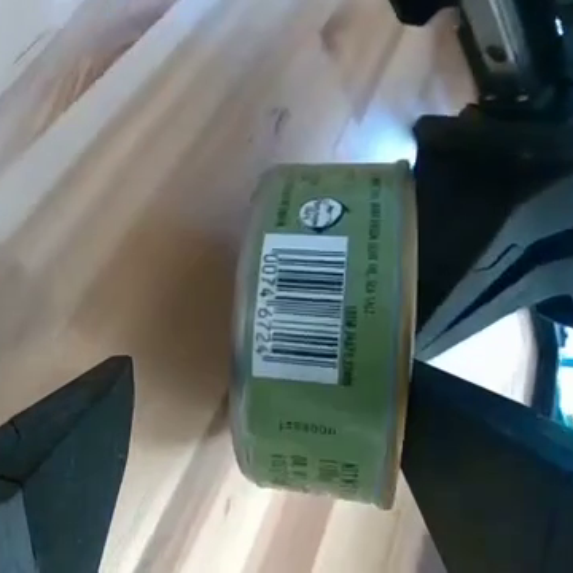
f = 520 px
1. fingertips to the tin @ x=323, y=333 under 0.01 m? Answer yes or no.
no
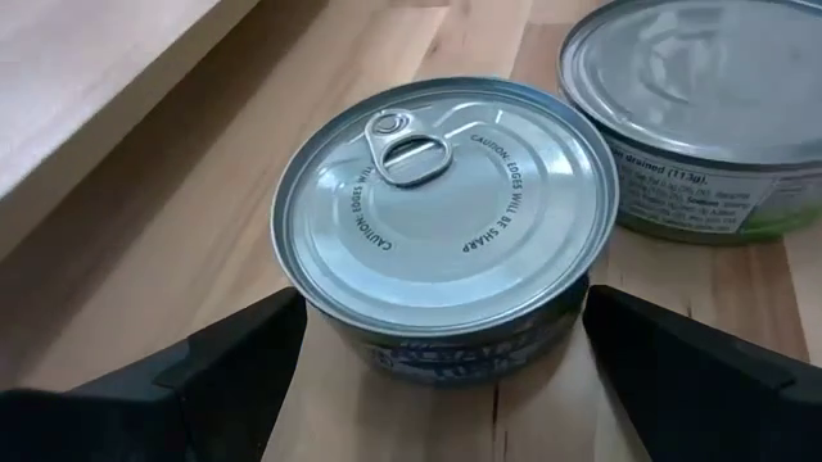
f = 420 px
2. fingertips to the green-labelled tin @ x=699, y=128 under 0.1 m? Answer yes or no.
yes
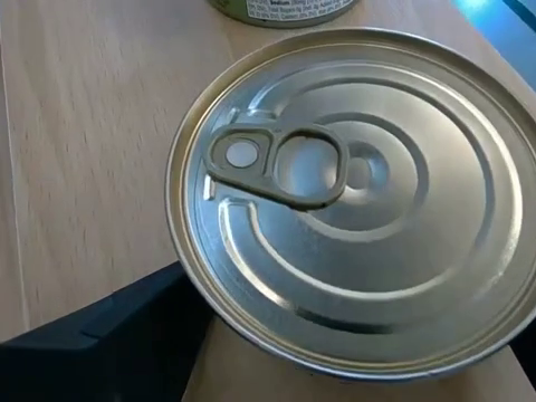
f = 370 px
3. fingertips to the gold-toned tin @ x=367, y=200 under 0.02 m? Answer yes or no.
no
